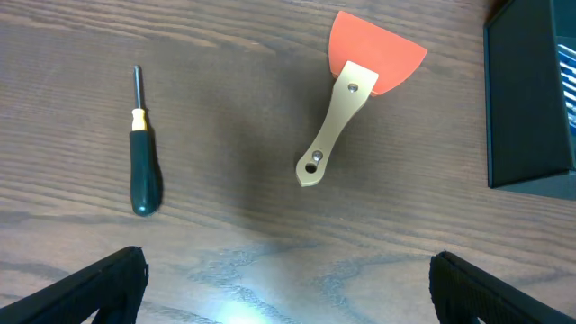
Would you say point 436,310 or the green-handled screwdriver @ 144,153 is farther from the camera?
the green-handled screwdriver @ 144,153
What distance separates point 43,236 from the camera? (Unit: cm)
25.4 cm
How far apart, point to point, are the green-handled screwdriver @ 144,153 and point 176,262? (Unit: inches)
3.9 in
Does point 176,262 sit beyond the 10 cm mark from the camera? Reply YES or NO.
YES
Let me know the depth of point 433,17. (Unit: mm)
316 mm
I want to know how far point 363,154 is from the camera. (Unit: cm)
27.6 cm
